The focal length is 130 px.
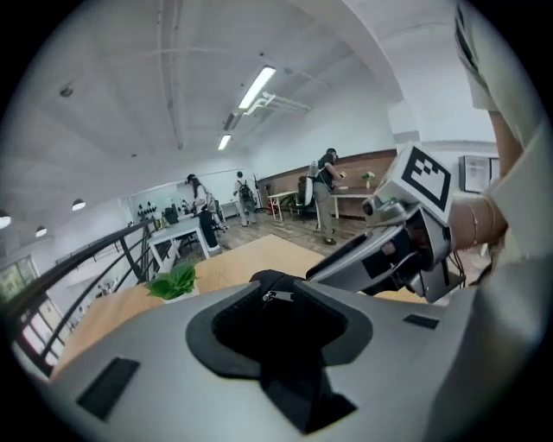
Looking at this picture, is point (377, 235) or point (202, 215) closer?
point (377, 235)

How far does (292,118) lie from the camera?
3.005 m

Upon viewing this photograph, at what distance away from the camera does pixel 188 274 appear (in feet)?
0.968

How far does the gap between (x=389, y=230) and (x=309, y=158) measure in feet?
11.418

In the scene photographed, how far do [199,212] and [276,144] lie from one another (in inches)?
121.95

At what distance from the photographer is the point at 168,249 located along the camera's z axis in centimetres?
248.7

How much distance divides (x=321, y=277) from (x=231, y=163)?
19.579 ft

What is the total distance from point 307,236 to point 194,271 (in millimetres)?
2306

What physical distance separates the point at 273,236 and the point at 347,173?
2.503 metres

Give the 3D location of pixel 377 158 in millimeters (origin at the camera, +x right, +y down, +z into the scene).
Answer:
(1807, -1104, 1892)

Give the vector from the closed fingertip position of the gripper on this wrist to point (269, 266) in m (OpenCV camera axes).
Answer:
(-0.040, 0.131, 0.379)

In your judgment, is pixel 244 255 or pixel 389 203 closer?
pixel 389 203

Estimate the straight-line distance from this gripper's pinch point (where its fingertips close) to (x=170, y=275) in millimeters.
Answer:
349

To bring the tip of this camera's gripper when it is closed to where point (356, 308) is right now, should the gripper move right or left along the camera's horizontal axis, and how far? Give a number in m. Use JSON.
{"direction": "right", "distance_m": 0.031}

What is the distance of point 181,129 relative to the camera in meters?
2.991

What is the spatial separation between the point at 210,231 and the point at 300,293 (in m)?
2.850

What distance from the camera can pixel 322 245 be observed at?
2029mm

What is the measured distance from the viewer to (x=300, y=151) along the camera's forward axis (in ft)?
10.675

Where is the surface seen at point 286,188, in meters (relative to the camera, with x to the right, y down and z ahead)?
(0.301, -1.010, 4.208)

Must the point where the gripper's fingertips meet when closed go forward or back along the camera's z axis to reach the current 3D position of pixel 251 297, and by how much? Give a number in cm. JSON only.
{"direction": "back", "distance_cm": 2.9}

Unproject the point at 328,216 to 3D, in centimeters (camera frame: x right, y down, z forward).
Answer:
(81.4, -4.7, 197.9)

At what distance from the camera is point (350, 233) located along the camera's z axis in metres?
2.185

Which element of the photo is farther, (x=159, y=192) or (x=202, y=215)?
(x=159, y=192)

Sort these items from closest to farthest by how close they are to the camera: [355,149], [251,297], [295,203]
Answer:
[251,297]
[355,149]
[295,203]

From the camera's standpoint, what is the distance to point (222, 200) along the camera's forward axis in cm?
514.5

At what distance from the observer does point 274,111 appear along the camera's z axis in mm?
3135

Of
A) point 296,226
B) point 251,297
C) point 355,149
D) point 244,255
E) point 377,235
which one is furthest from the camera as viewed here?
point 296,226
